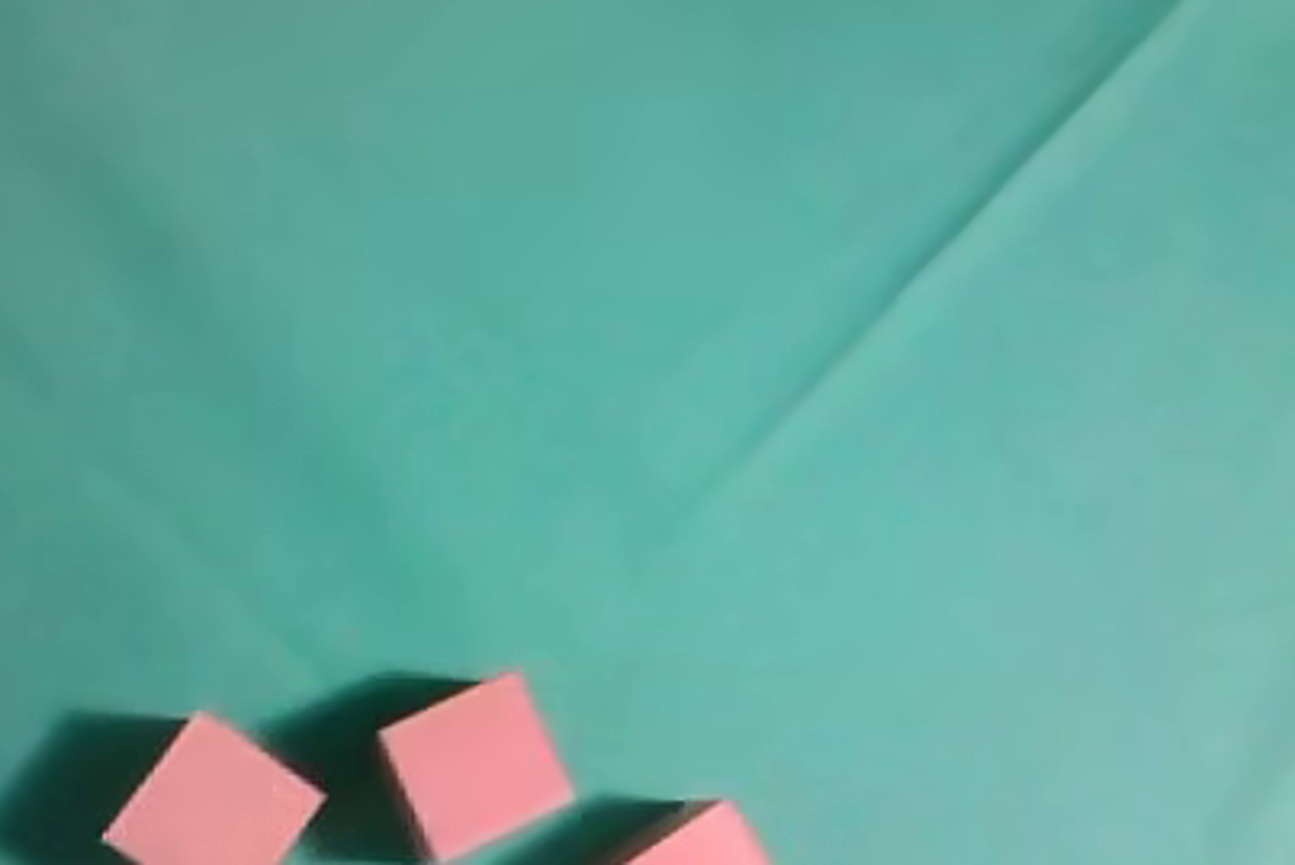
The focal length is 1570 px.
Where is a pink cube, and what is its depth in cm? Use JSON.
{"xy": [220, 811], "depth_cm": 30.4}
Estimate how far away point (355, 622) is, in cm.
34.4
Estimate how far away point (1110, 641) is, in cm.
38.3
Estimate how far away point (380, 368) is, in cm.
35.4
